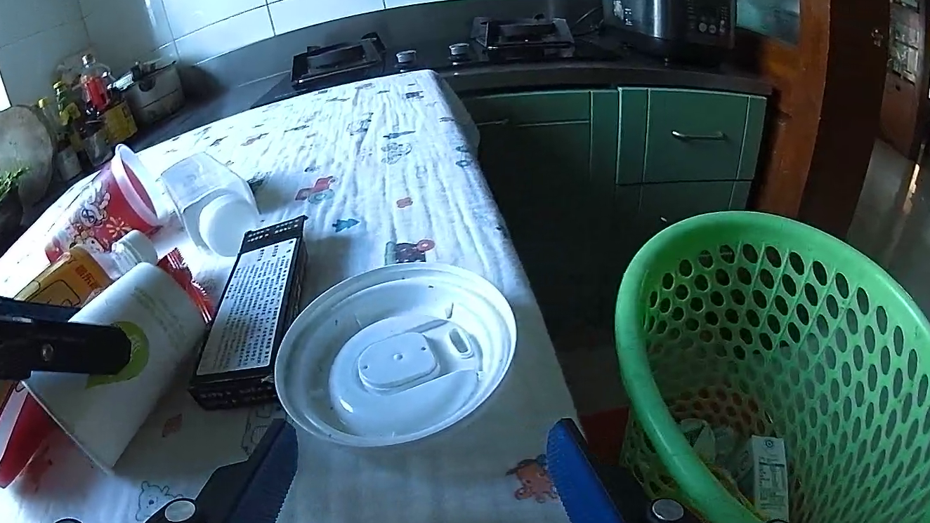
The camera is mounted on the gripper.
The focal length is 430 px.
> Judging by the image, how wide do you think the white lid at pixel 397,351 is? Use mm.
94 millimeters
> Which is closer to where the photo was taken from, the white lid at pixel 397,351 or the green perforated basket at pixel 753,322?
the white lid
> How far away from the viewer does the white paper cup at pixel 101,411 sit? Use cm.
13.4 centimeters
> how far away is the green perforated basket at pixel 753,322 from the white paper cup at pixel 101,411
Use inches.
16.9 inches
